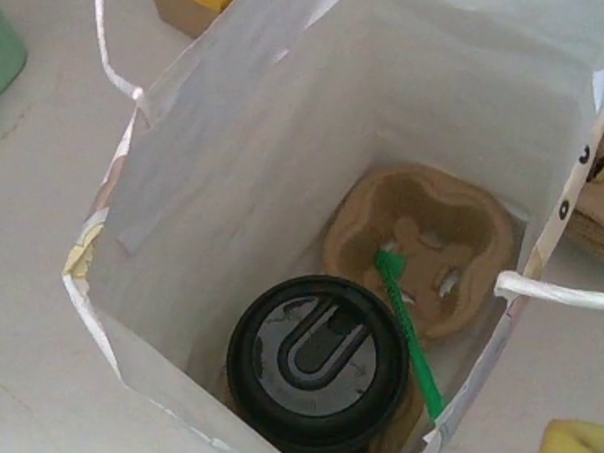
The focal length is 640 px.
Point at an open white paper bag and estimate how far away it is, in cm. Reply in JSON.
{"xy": [263, 157], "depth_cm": 30.7}
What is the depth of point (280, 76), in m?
0.28
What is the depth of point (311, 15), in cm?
27.2
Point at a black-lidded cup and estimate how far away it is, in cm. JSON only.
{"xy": [314, 351], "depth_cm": 30.4}
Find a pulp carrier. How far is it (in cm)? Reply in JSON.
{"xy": [416, 238], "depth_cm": 44.5}
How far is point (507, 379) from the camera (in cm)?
40.0
